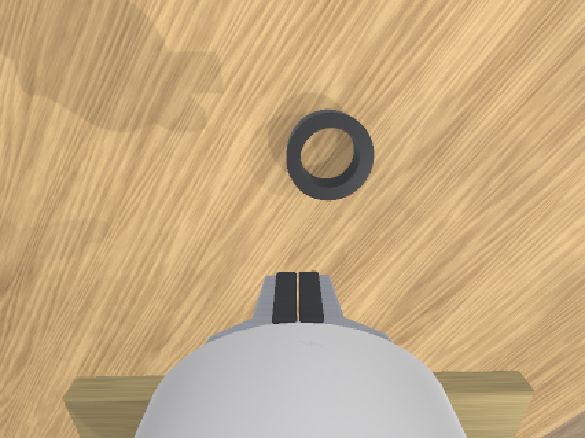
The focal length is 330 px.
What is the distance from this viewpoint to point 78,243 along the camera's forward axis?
8.57 inches

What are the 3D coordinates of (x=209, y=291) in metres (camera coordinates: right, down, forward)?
(-0.059, 0.053, 0.232)

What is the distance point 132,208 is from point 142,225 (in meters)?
0.013

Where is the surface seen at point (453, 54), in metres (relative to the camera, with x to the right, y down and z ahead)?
(0.085, -0.086, 0.175)

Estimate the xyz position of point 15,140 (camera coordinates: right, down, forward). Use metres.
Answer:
(-0.159, -0.044, 0.193)

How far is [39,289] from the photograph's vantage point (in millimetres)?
231

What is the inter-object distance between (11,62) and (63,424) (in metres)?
0.295

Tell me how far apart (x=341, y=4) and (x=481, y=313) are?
0.226 metres

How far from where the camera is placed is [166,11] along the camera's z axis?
169mm

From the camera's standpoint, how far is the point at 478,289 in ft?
0.760

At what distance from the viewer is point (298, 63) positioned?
6.98 inches

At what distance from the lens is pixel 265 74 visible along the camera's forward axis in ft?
0.588

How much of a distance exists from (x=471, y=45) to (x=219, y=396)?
0.202 m

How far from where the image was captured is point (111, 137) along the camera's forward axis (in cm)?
19.2

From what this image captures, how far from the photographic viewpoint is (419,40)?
6.81 inches

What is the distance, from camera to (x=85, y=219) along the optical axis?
211 mm
